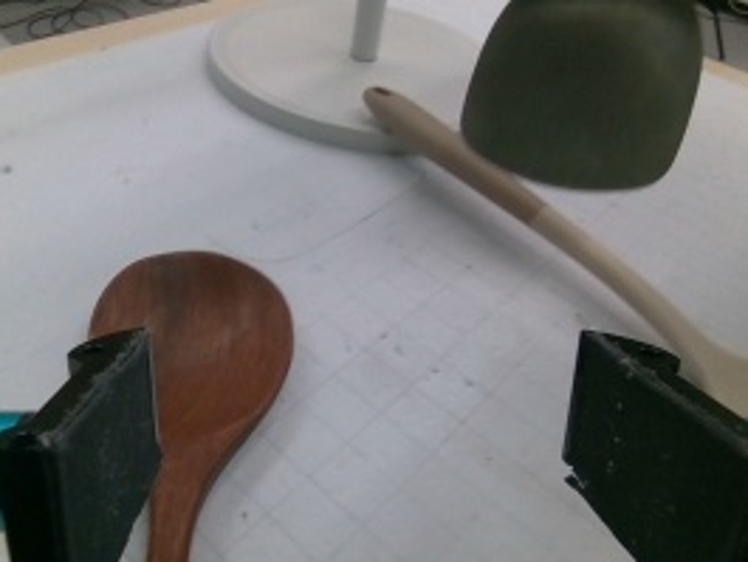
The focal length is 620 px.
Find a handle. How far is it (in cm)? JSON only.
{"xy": [405, 120], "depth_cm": 32.9}
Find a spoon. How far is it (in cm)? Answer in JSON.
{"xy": [213, 312], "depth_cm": 24.2}
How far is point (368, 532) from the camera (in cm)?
19.4
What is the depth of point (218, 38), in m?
0.402
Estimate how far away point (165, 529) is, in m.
0.173
